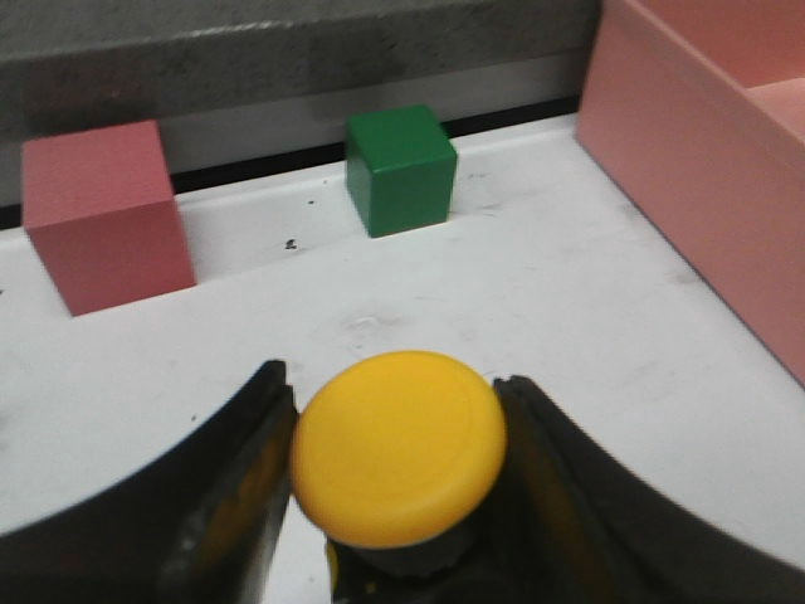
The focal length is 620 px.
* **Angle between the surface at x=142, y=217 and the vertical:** 1 deg
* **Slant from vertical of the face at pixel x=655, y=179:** 2 deg
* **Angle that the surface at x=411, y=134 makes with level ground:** 2 deg
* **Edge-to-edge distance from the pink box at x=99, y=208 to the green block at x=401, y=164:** 91 millimetres
